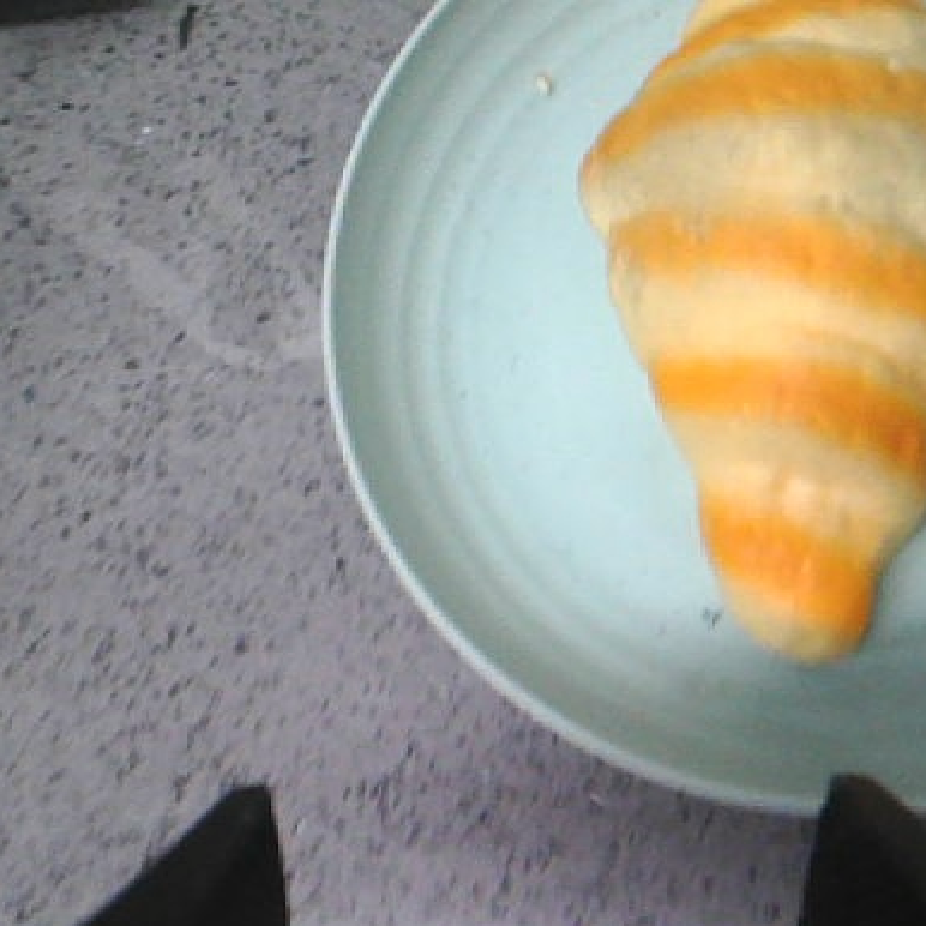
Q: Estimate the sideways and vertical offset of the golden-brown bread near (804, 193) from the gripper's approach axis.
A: Move 4.4 centimeters to the right and 5.7 centimeters up.
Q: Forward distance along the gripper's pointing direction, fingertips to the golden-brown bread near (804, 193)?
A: 11.9 centimeters more.
